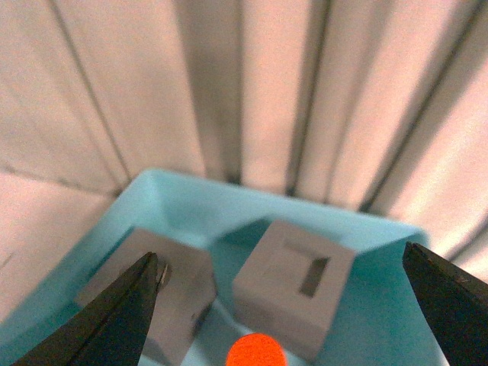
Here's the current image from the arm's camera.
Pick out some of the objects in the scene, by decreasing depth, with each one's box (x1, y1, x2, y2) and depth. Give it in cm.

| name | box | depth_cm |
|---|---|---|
| gray cube | [233, 220, 355, 361] | 26.9 |
| gray cube | [76, 229, 217, 366] | 26.5 |

